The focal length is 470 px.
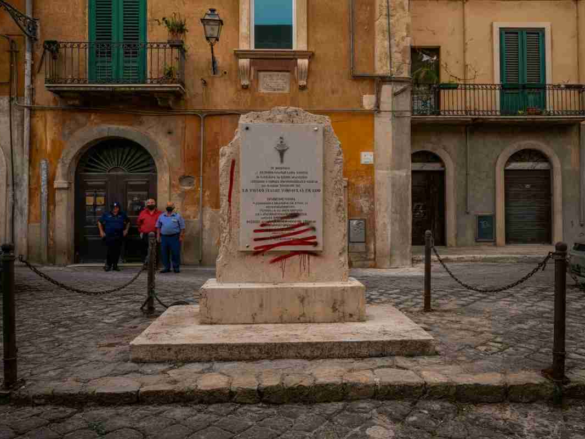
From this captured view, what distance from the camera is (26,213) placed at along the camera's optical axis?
11401 mm

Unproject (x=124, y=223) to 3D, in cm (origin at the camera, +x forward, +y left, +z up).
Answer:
(1115, 397, -8)

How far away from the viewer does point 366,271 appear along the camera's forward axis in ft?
35.5

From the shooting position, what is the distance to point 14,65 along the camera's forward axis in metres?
11.5

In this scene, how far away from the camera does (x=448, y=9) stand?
601 inches

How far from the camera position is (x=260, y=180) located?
15.9 feet

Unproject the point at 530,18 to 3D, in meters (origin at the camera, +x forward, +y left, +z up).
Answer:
(15.28, -7.74, 6.52)

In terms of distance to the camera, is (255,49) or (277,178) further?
(255,49)

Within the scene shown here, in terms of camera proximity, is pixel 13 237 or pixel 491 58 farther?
pixel 491 58

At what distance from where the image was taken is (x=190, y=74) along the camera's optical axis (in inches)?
459

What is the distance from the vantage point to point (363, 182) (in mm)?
11641

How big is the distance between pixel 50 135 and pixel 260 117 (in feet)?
28.7

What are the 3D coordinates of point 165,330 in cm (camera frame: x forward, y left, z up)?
(453, 121, -106)

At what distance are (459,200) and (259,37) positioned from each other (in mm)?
8234

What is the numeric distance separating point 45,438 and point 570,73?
56.8 feet

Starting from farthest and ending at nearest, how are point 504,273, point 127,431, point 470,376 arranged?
point 504,273 → point 470,376 → point 127,431

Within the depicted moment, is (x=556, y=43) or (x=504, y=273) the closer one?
(x=504, y=273)

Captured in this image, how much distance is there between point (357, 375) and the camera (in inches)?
142

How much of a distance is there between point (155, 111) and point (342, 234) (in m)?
8.27

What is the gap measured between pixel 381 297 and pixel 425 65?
412 inches

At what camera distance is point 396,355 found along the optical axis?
4137 mm

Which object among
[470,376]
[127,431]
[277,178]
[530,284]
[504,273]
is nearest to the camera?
[127,431]

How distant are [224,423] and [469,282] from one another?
695 cm
